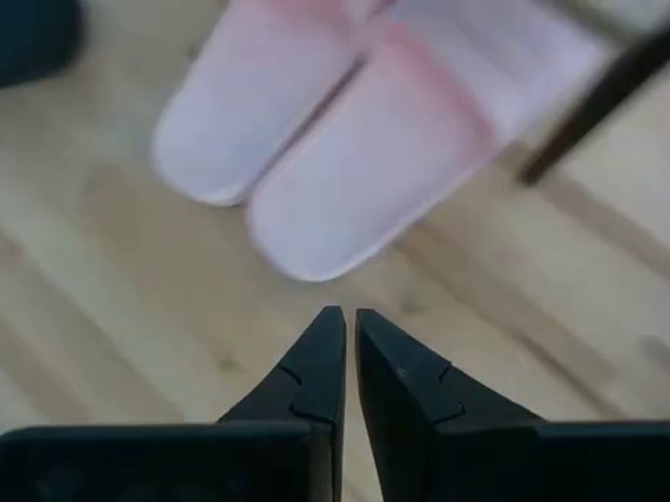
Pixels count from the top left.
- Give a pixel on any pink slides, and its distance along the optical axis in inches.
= (346, 133), 10 inches
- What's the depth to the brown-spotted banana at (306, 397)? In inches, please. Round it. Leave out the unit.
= no brown-spotted banana visible
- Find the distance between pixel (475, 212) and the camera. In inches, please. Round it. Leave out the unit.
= 11
